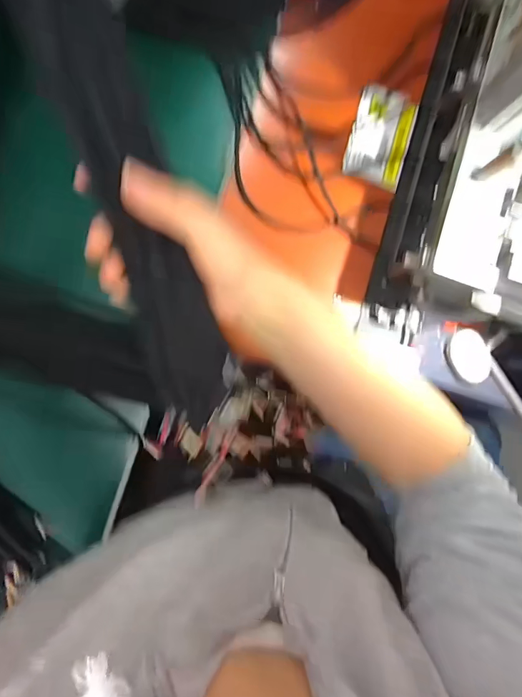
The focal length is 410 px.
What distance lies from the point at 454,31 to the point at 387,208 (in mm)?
184

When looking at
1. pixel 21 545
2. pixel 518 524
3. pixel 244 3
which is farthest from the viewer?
pixel 244 3

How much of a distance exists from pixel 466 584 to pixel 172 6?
486 millimetres

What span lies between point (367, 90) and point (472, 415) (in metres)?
0.519

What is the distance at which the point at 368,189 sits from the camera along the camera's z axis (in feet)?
1.270

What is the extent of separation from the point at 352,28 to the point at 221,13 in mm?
125

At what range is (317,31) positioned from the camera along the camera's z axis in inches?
15.38

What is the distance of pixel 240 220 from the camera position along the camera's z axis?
36.4 centimetres

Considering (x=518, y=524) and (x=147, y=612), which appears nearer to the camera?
(x=147, y=612)

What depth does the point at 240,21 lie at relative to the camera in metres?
0.376

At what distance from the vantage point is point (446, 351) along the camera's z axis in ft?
1.704

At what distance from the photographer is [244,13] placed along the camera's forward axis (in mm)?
375

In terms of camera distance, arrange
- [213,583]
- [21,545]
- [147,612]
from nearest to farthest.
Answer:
[147,612] → [213,583] → [21,545]

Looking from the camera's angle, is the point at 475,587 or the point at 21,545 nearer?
the point at 475,587

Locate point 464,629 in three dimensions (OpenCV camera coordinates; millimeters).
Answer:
(110, 152, 223)

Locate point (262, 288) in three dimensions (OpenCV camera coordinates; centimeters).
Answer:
(0.1, -4.0, 27.6)

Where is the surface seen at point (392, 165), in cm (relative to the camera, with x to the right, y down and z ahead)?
(12.5, -17.4, 39.2)

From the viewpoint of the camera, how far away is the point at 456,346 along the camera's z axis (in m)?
0.511

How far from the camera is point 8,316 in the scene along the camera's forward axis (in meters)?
0.339

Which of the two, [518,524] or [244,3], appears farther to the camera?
[244,3]

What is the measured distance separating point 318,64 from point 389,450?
1.168 ft

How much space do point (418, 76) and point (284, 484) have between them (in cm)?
41.7

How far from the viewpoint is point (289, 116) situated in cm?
38.3
